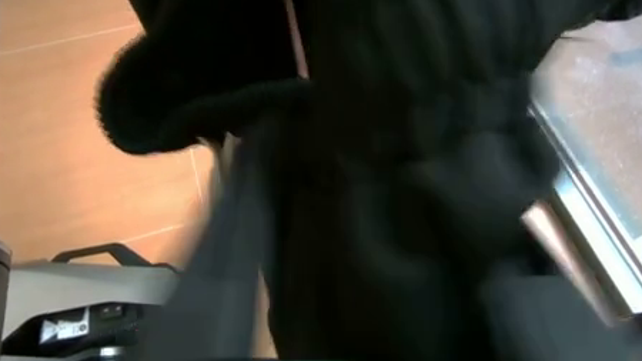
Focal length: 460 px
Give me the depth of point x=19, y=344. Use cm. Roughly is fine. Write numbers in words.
ninety centimetres
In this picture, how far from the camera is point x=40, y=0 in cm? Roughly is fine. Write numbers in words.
one hundred fifty-eight centimetres
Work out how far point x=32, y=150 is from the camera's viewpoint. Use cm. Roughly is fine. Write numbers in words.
one hundred thirty-two centimetres
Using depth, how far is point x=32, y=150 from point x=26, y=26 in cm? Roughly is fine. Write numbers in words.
fifty-one centimetres
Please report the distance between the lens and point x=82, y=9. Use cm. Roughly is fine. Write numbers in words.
one hundred fifty-eight centimetres
